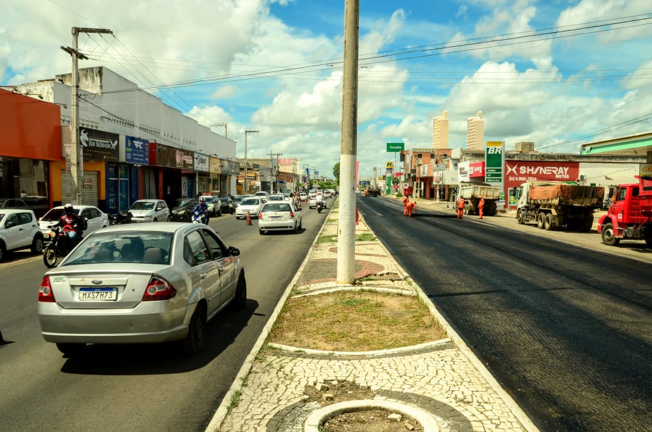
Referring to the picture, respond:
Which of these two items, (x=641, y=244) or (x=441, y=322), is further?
(x=641, y=244)

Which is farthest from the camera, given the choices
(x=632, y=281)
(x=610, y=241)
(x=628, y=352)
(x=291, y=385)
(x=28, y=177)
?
(x=28, y=177)

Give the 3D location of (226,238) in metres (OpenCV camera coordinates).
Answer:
(-4.31, 1.00, 22.35)

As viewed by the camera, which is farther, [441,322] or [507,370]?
[441,322]

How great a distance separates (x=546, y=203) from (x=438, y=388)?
90.7 feet

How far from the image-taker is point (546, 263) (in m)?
15.2

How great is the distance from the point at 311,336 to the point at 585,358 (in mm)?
3530

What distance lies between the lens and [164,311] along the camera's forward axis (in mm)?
5737

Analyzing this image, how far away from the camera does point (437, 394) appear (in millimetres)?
4966

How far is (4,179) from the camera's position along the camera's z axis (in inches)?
950

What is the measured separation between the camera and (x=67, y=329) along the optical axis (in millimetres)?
5743

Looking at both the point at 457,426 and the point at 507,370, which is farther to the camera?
the point at 507,370

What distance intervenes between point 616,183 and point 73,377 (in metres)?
58.7

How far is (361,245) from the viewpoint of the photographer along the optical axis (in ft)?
61.9

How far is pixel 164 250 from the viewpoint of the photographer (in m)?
6.38

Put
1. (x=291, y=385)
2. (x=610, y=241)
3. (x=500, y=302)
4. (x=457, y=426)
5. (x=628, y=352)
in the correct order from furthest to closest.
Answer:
1. (x=610, y=241)
2. (x=500, y=302)
3. (x=628, y=352)
4. (x=291, y=385)
5. (x=457, y=426)

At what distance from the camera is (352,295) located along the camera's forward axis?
9.81 metres

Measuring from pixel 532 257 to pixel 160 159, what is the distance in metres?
32.4

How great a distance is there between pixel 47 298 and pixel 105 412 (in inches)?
69.5

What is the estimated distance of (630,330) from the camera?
7621mm

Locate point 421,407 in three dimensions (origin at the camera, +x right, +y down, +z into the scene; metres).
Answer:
(0.88, 1.76, 4.66)

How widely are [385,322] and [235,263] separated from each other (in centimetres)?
267

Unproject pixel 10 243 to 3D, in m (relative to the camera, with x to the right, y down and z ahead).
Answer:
(-9.71, 0.85, 16.01)
